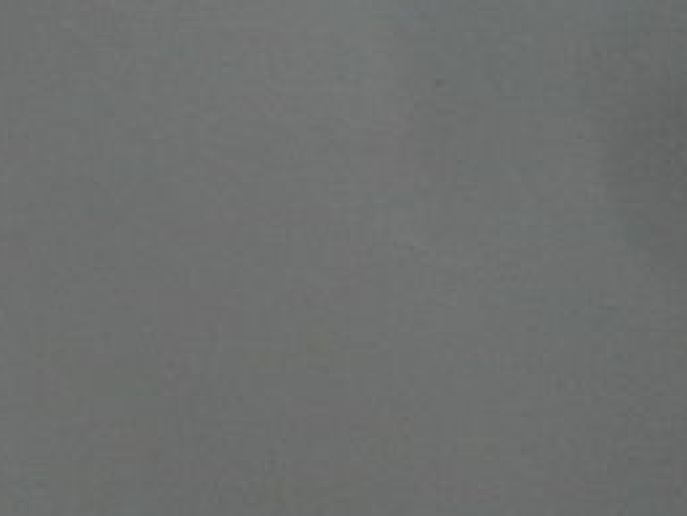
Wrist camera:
Q1. Can you measure the surface at (348, 469) to the surface at (153, 255)? (in inches)
A1. 2.8 inches

Q2. How far does the camera sit from the surface at (348, 469)? (in inches)
A2. 12.3 inches

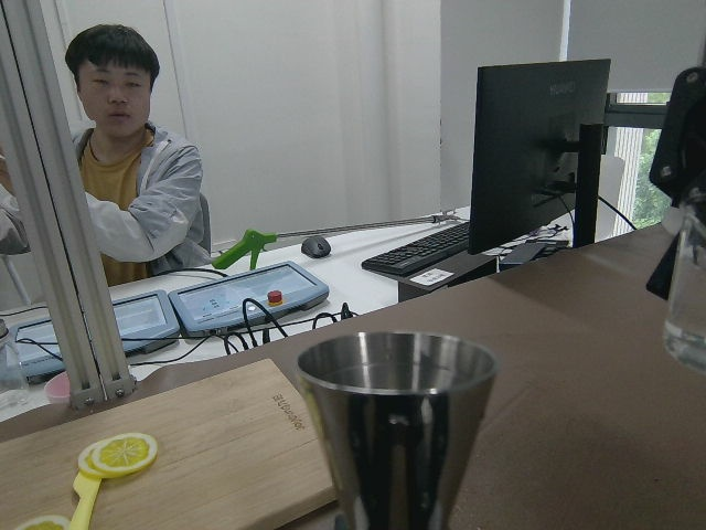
Q3. Can you measure the surface at (222, 478) to the surface at (413, 103)? (in inches)
A3. 87.3 inches

Q4. How far does the camera sit from the surface at (122, 69)? (in inches)
A4. 49.8 inches

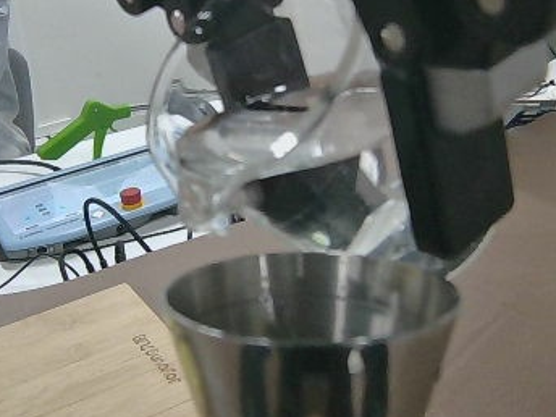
Q5. Can you measure the surface at (47, 185) to the surface at (547, 34)? (in inches)
A5. 43.1 inches

Q6. How far does the camera sit from the surface at (207, 151)? (in inches)
A6. 5.9 inches

